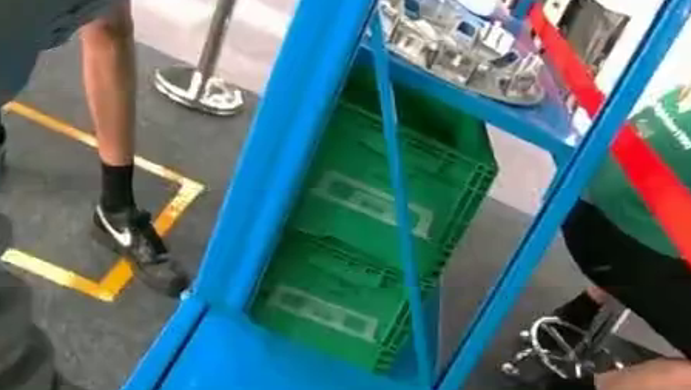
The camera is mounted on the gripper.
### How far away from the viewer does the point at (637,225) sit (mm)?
Approx. 1158 millimeters.

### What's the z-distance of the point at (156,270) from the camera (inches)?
Approx. 55.8 inches.

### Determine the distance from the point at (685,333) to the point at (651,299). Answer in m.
Approx. 0.089 meters.

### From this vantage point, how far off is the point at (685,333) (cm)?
Approx. 115.5 centimeters.

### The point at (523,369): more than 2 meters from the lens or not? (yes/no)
No.

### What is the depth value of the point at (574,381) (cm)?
Approx. 145.8 centimeters.

